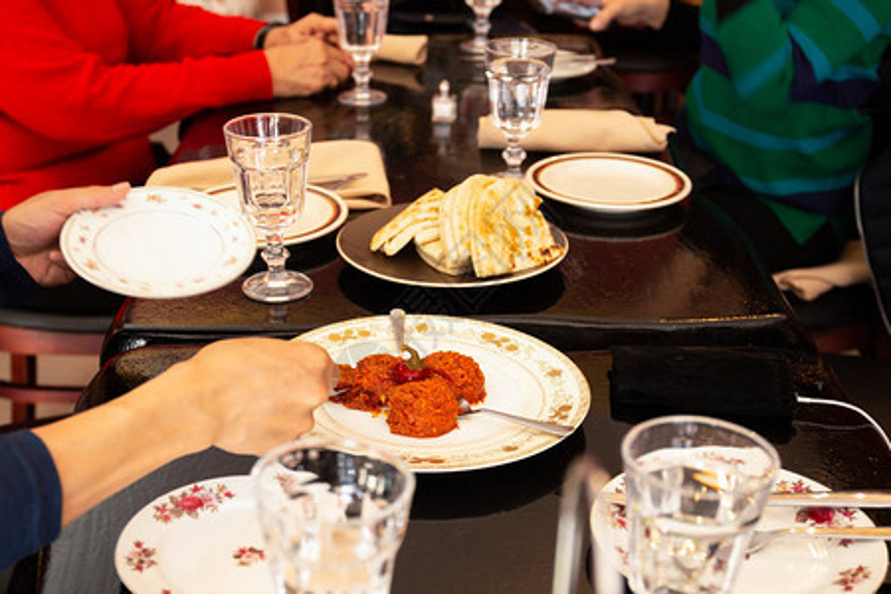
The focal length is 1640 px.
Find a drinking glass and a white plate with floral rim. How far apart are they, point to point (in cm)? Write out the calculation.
Drinking glass: pixel (272, 193), depth ≈ 154.4 cm
White plate with floral rim: pixel (505, 389), depth ≈ 136.9 cm
Difference in the image plane ≈ 27.5 cm
Depth difference = 154.4 - 136.9 = 17.5 cm
Straight-line distance = √(difference in the image plane² + depth difference²) = √(27.5² + 17.5²) = 32.6 cm
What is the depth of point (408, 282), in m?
1.529
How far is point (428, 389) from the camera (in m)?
1.309
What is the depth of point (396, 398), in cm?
130.9
